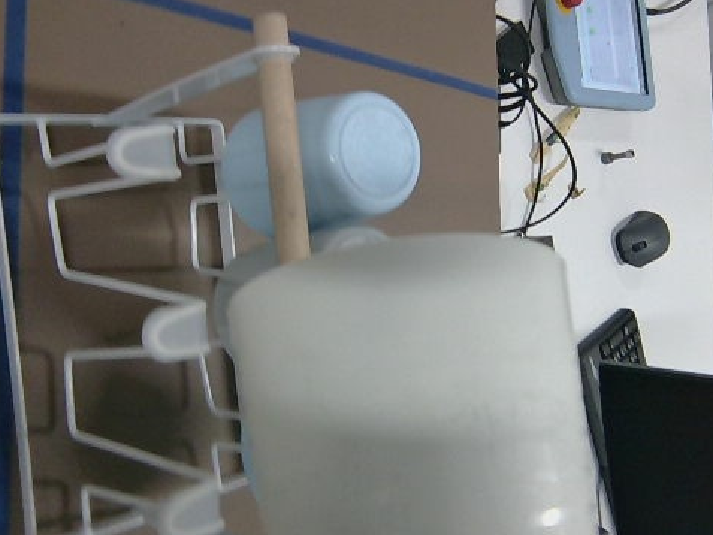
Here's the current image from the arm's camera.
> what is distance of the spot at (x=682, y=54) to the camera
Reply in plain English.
The distance between the camera and the spot at (x=682, y=54) comes out to 42.0 inches.
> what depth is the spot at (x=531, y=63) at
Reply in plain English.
Looking through the camera, the spot at (x=531, y=63) is about 32.0 inches away.
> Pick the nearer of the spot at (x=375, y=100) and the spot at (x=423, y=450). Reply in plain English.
Checking the spot at (x=375, y=100) against the spot at (x=423, y=450), the one with less depth is the spot at (x=423, y=450).
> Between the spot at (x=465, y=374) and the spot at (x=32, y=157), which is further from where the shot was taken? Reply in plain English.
Out of the spot at (x=32, y=157) and the spot at (x=465, y=374), the one further from the camera is the spot at (x=32, y=157).
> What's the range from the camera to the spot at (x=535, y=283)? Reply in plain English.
The estimated depth of the spot at (x=535, y=283) from the camera is 4.9 inches.
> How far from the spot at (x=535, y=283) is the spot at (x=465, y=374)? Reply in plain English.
From the spot at (x=465, y=374) to the spot at (x=535, y=283) it is 0.9 inches.
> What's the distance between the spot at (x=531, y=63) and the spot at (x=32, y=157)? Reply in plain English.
The 3D distance between the spot at (x=531, y=63) and the spot at (x=32, y=157) comes to 24.2 inches.
